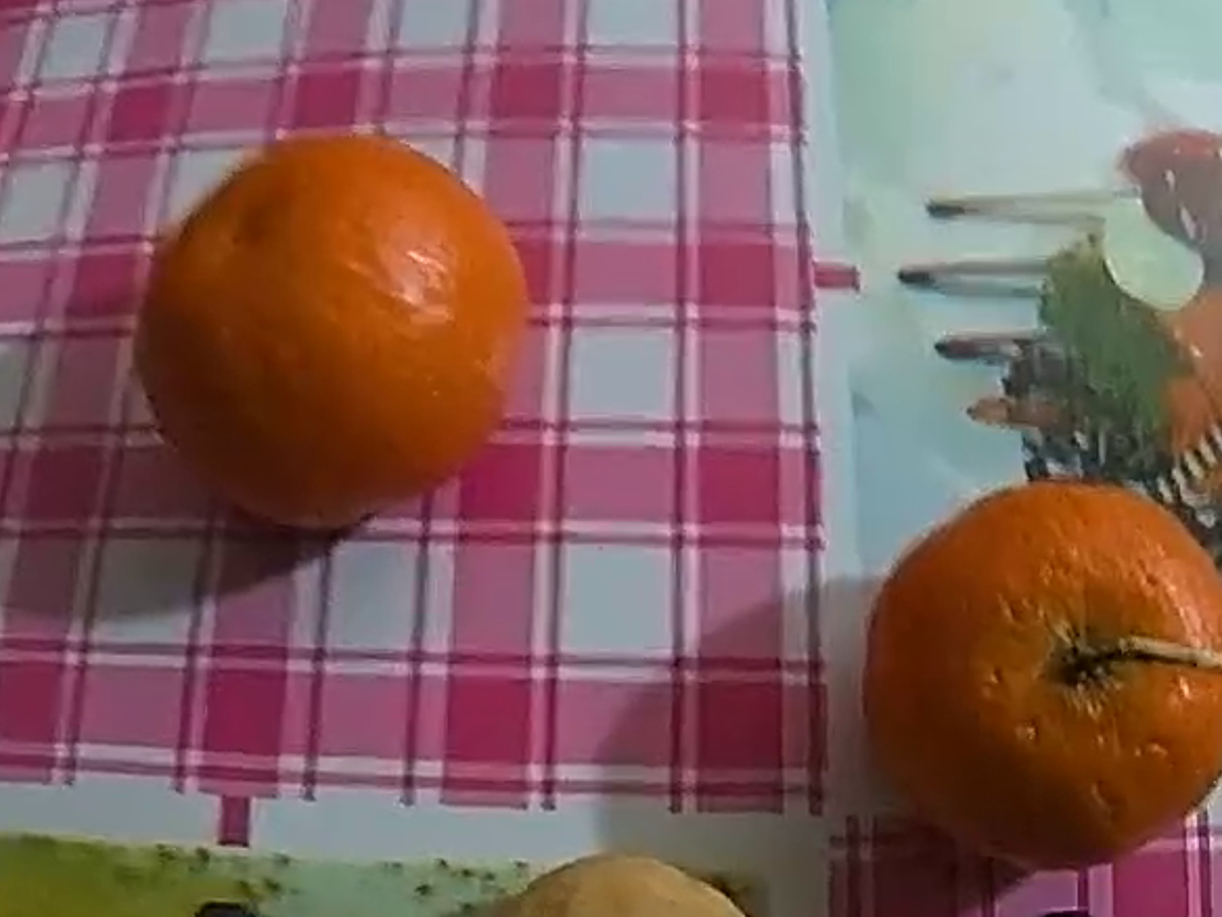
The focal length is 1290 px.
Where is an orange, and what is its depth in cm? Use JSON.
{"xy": [337, 310], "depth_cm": 11.3}
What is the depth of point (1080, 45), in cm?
15.8
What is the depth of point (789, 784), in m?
0.13
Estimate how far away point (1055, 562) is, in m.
0.11
